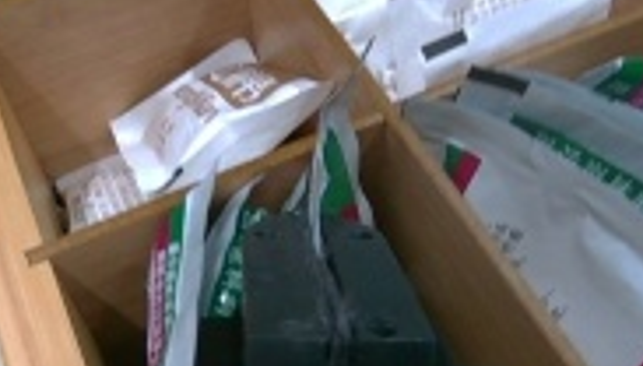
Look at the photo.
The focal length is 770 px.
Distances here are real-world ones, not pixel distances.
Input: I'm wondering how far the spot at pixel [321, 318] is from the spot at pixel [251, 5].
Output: 13.6 cm.
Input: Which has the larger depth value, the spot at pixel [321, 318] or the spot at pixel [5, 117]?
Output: The spot at pixel [5, 117].
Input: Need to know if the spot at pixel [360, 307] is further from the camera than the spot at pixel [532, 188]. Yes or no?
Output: No.
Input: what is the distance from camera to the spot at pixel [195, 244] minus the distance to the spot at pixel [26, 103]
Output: -6.8 cm.
